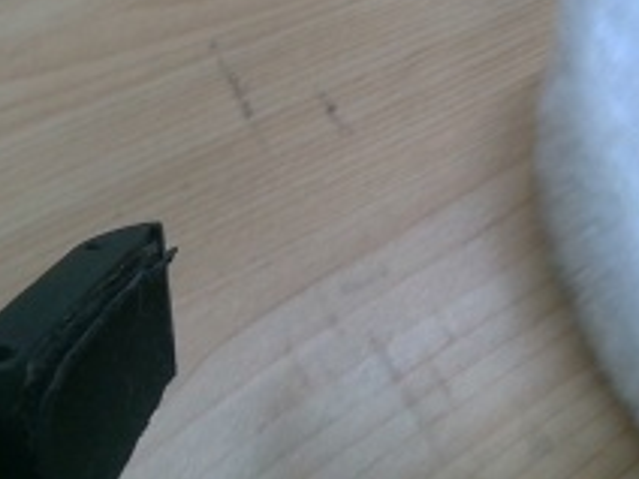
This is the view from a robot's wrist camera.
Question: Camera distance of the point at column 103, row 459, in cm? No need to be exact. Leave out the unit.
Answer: 8

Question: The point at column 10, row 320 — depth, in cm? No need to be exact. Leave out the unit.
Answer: 7

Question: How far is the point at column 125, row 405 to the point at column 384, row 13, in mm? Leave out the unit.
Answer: 146

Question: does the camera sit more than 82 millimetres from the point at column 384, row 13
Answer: yes

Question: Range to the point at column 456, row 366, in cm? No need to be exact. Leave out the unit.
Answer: 15

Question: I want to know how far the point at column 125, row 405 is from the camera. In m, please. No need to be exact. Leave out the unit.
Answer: 0.08

